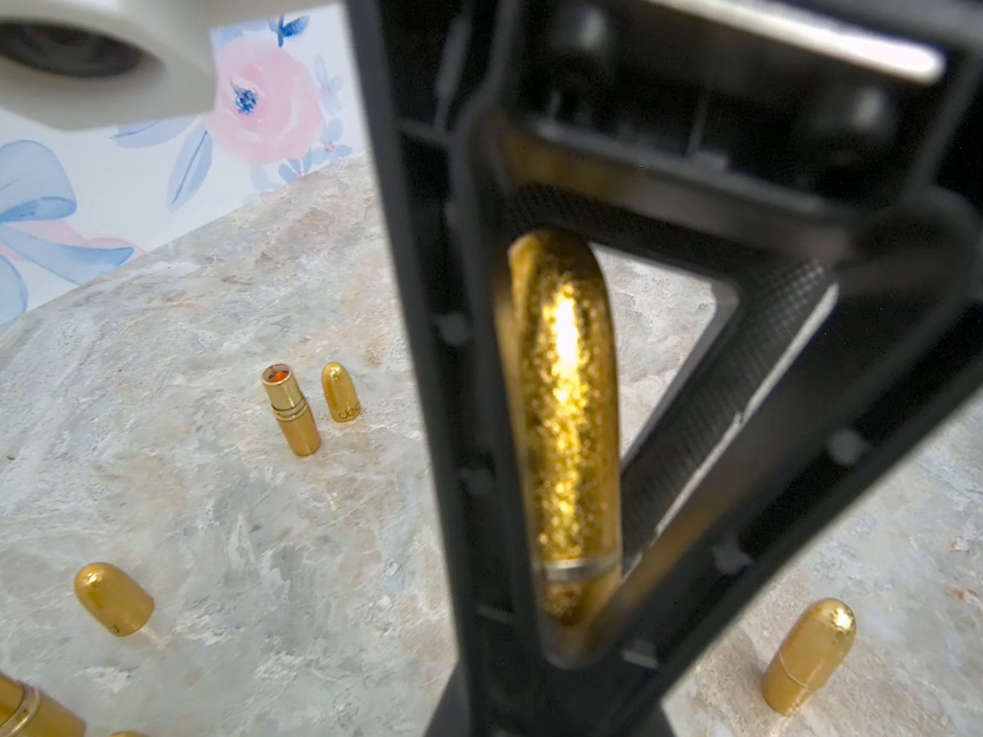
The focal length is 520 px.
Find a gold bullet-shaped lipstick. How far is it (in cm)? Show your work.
Location: (289, 404)
Edge pixels: (272, 366), (310, 453)
Apparent size = sqrt((310 - 272)^2 + (453 - 366)^2) = 95 px
Real size: about 5.8 cm
Depth = focal length * real size / apparent size = 520 * 5.8 / 95 = 31.7 cm
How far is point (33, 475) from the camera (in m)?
0.319
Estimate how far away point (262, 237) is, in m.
0.522
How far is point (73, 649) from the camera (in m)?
0.249
